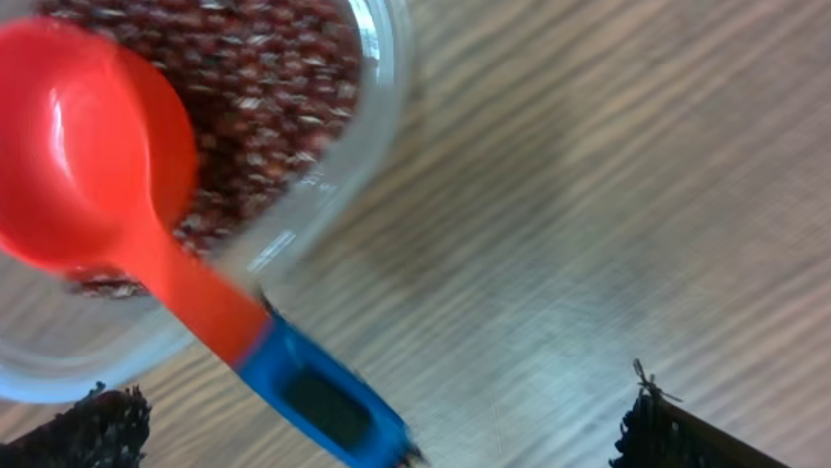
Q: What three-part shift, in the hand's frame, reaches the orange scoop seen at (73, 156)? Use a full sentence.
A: Seen from the gripper's frame, the fingertips reach the orange scoop seen at (73, 156) by moving 9.1 cm left, 3.4 cm up and 6.6 cm forward.
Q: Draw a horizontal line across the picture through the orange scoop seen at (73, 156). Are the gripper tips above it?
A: No.
